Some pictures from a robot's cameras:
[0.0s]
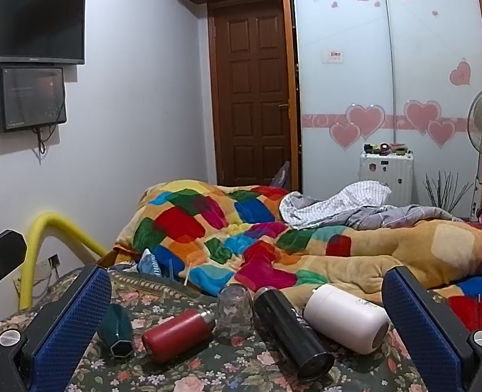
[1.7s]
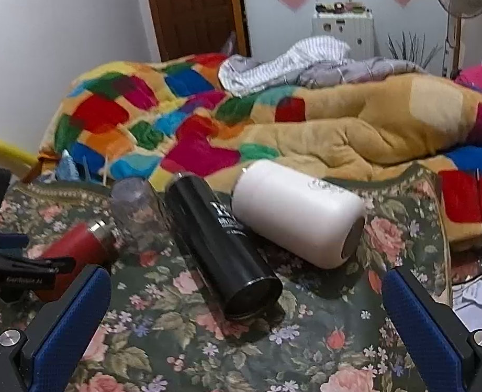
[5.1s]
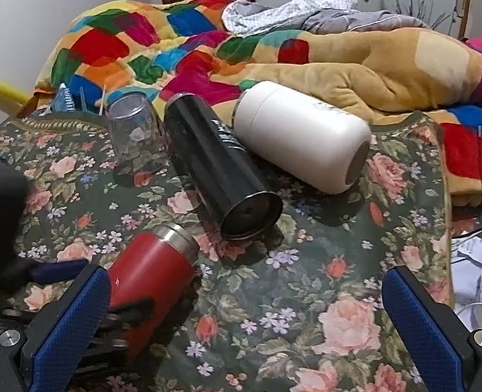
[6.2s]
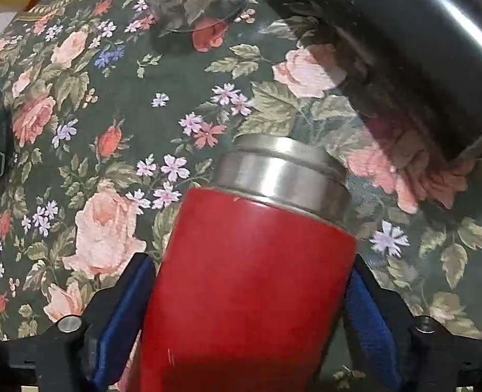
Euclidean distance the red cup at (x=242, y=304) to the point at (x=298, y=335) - 2 cm
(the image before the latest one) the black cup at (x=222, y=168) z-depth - 30 cm
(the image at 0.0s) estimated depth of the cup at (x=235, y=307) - 54 cm
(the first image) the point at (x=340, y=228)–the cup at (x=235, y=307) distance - 60 cm
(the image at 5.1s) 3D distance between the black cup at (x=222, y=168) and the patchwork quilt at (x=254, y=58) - 58 cm
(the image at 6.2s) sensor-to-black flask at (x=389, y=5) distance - 9 cm
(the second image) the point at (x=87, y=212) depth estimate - 50 cm
